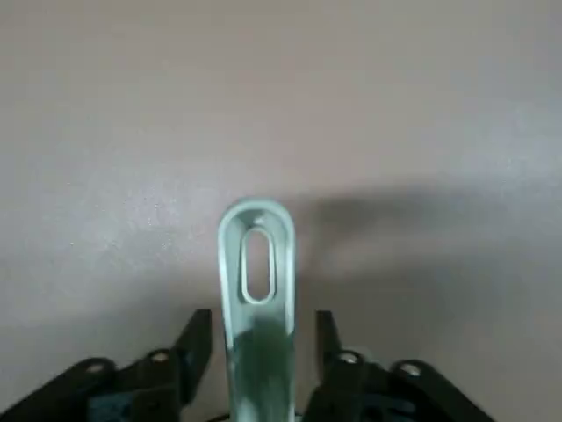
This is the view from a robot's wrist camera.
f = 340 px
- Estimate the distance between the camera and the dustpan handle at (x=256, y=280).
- 22.3 cm
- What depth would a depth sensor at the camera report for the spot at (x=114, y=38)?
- 22.7 cm
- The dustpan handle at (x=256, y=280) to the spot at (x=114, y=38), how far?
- 18.8 cm
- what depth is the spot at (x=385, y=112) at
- 23.0 cm
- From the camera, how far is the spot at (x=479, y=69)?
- 23.2 cm
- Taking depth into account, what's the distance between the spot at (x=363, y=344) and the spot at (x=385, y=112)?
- 15.6 cm
